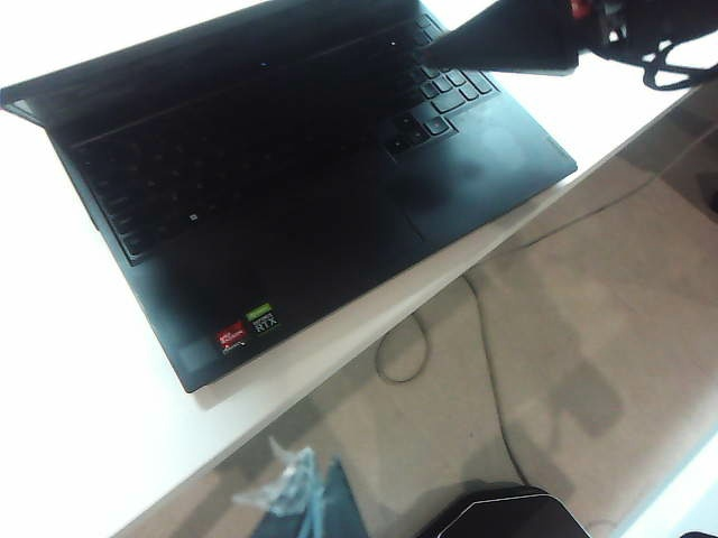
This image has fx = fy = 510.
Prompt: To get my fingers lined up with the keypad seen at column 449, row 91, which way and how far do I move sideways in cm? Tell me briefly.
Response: That's 7.8 cm right.

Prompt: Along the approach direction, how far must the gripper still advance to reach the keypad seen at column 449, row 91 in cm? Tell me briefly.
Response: Approx. 41.5 cm.

